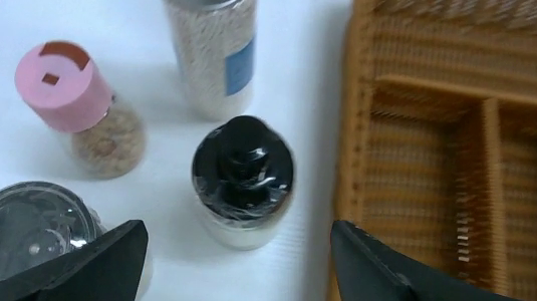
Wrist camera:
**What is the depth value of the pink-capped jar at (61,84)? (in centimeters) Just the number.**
22.9

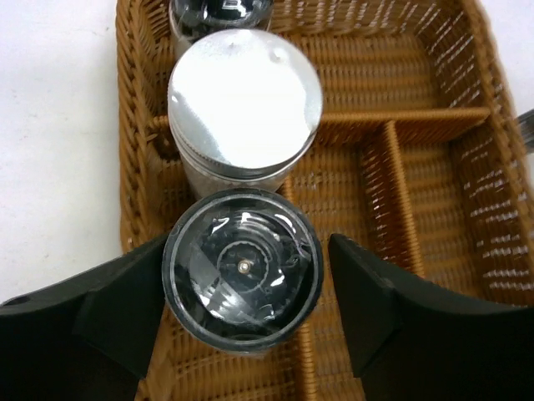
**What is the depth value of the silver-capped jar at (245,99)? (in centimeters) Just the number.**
11.9

